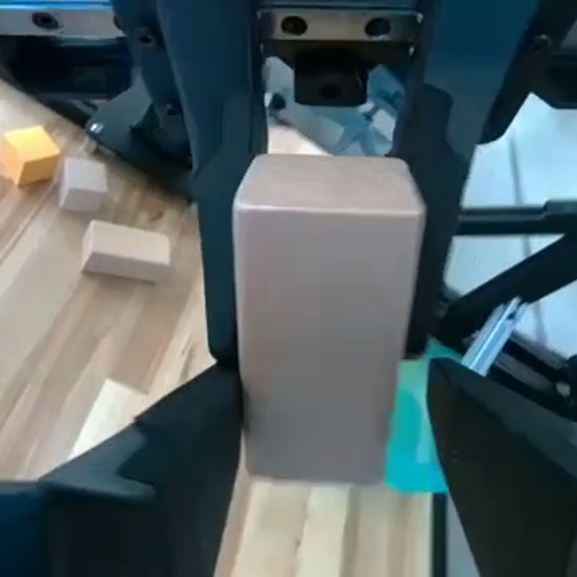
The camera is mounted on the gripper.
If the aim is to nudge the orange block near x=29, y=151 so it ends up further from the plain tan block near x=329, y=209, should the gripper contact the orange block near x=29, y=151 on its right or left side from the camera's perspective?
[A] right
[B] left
[A]
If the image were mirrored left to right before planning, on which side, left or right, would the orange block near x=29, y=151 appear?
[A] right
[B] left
[A]
